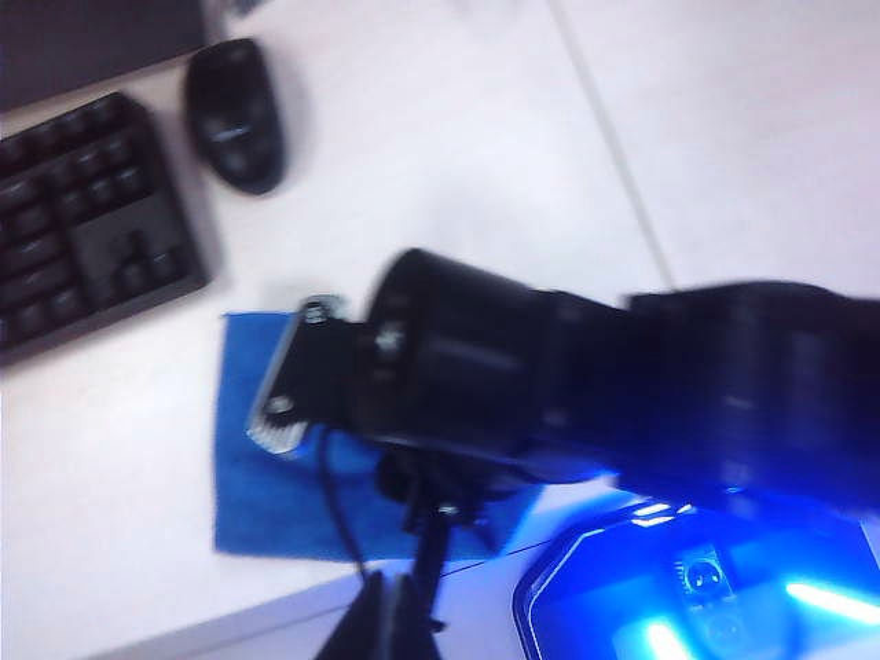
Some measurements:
In the end effector's frame, what displacement reaches the black mouse?
Answer: Left by 13.1 centimeters, up by 0.5 centimeters, forward by 34.4 centimeters
if the hand moves 71 centimeters straight ahead, does it still fall short of the black keyboard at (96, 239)
Write 1 for yes and 0 for no.
Answer: 0
Would the hand remain short of the bright blue rag following a 32 centimeters forward move along its axis? Write 1 for yes and 0 for no.
Answer: 0
The bright blue rag, left of the hand or right of it?
Answer: Left
Where is the black keyboard left-right relative to the gripper fingers, and how far?
Answer: Left by 21.8 centimeters
